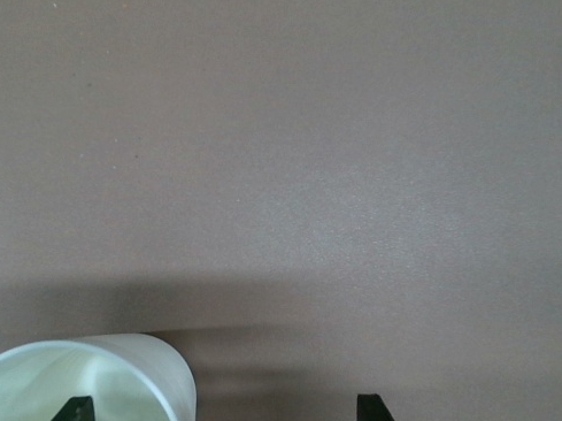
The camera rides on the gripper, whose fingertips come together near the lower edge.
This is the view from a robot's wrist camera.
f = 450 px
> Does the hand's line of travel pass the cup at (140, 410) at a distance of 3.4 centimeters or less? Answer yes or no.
No.
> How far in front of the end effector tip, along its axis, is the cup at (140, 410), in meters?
0.035 meters from the fingertips.
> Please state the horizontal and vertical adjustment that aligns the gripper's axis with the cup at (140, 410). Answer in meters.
You'd move 0.040 meters to the left and 0.022 meters down.
